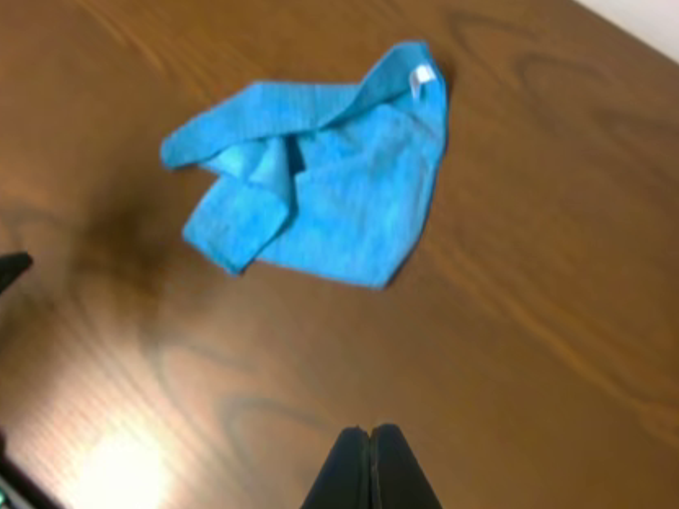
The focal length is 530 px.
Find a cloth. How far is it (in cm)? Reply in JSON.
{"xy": [322, 152], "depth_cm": 53.3}
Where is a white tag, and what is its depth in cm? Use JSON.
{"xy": [423, 75], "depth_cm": 52.9}
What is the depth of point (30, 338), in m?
0.512
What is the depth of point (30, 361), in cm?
50.7
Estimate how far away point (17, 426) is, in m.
0.493
